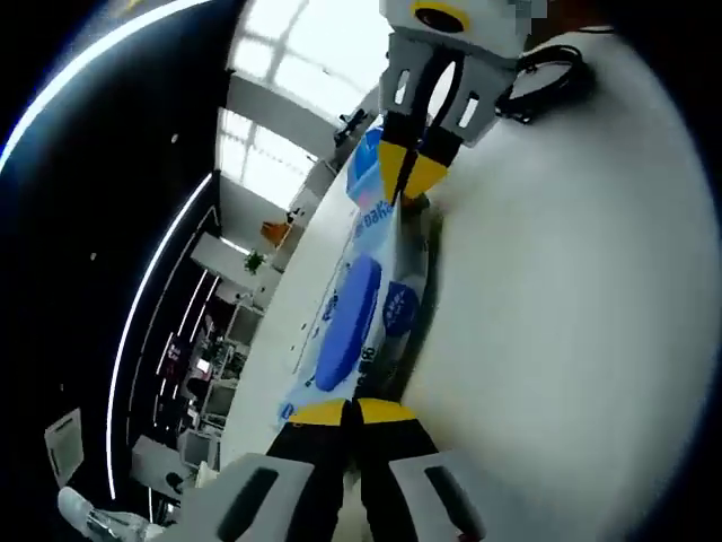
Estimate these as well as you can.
Let me know how far beyond the spot at (x=404, y=186) the spot at (x=256, y=112) sits along the viewing direction. (Unit: m)

2.11 metres

Depth estimate for the spot at (x=256, y=113), please. (Unit: m)

2.30 metres

How far does the spot at (x=262, y=353) sit from the spot at (x=256, y=112) in m?

3.15 metres

Does the spot at (x=262, y=353) appear closer to the camera than the spot at (x=228, y=111) in this picture?

yes

Between the spot at (x=209, y=279) and the spot at (x=438, y=165), what's closest to the camera?

the spot at (x=438, y=165)

Let me check the distance from the spot at (x=404, y=186) to the spot at (x=228, y=111). (Unit: m)

3.70 metres

